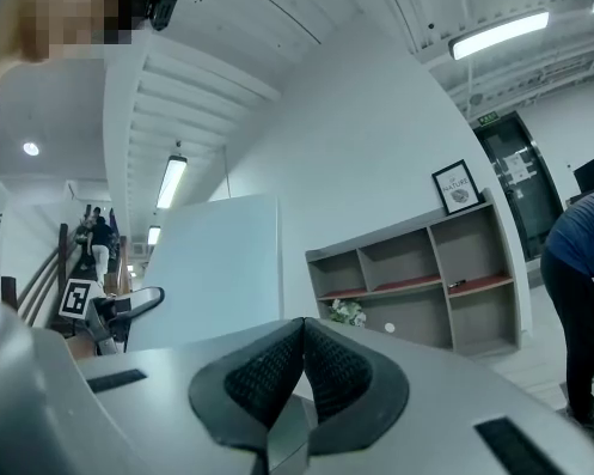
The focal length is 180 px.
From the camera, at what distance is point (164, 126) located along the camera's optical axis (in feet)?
4.88

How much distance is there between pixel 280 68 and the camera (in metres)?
1.22

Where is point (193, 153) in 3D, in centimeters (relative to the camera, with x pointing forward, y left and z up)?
(200.0, 132.2, 104.4)

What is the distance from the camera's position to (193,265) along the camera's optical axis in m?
0.28

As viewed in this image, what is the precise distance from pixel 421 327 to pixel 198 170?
290.4 centimetres

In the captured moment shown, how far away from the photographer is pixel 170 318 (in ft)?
0.76

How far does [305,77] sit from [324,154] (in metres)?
0.77

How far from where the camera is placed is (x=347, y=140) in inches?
36.92

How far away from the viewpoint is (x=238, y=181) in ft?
5.80

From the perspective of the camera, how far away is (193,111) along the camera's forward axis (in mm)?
1455

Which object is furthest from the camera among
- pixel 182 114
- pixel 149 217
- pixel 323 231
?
pixel 149 217

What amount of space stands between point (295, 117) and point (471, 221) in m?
1.29

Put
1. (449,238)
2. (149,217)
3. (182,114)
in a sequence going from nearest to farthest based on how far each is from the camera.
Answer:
(449,238) → (182,114) → (149,217)

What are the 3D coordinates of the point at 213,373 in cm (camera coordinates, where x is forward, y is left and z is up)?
(5.4, 3.1, -4.9)

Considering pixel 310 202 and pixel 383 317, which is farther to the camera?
pixel 310 202

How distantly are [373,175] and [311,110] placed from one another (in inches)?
27.47

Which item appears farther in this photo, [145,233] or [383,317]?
[145,233]

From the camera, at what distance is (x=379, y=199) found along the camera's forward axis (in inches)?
32.68

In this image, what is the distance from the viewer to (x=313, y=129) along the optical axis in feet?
3.61

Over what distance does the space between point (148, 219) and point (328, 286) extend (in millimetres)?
3939

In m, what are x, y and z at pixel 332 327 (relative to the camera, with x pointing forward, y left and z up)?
(0.096, -0.020, -0.052)

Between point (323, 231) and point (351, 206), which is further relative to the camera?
point (323, 231)

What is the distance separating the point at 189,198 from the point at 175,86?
2051 mm
